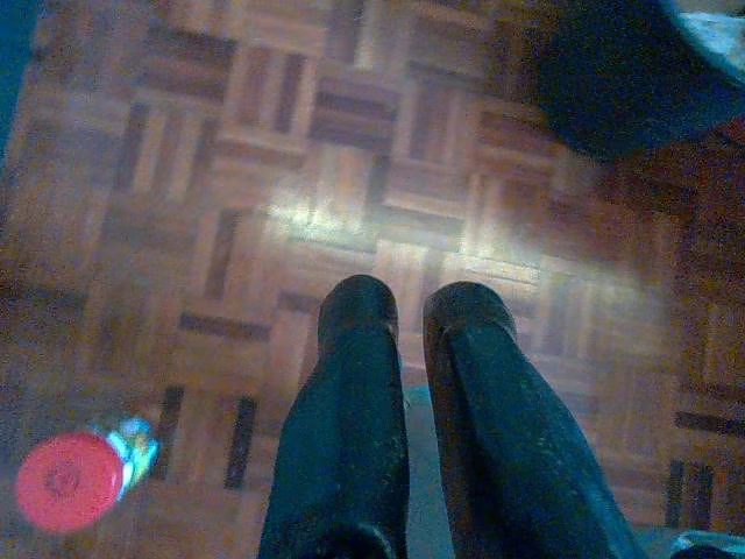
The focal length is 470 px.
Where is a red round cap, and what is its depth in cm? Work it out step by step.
Position in the image: (69, 480)
Opposite edges: (37, 447), (99, 517)
Apparent span = sqrt((99 - 37)**2 + (517 - 447)**2) = 94 px
True span ~ 9.7 cm
Depth = focal length * true span / apparent span = 470 * 9.7 / 94 = 48.5 cm
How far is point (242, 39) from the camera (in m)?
0.669
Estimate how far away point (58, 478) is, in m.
0.484
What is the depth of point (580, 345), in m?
0.691
